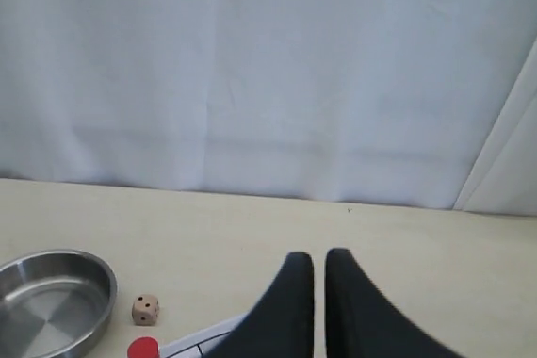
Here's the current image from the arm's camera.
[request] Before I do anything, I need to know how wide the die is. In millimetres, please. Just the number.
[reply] 33
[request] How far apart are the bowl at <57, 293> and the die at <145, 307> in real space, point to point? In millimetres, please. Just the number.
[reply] 139
